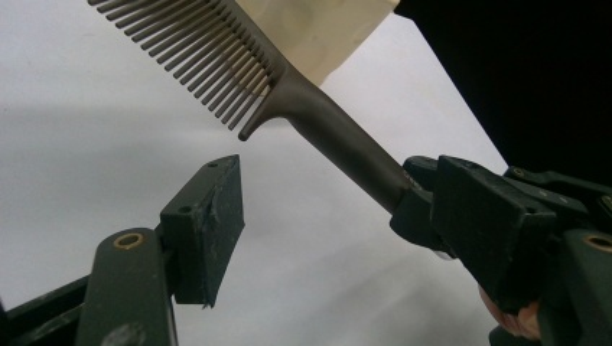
Operator: Which has the larger depth value, the point at (7, 237) or the point at (546, 299)?
Robot: The point at (7, 237).
Operator: Which has the larger depth value, the point at (20, 224) or the point at (429, 313)?
Robot: The point at (429, 313).
Operator: Which has the larger depth value, the point at (31, 143) or the point at (293, 254)?
Robot: The point at (293, 254).
Operator: From the camera's point of view, is the point at (477, 32) more than 200 centimetres away?
Robot: Nope.
Operator: Can you estimate how far the point at (31, 143) is from the point at (7, 237)?
Robot: ~4.6 centimetres.
Operator: need distance the point at (429, 313) to the point at (546, 299)
Robot: ~20.3 centimetres.
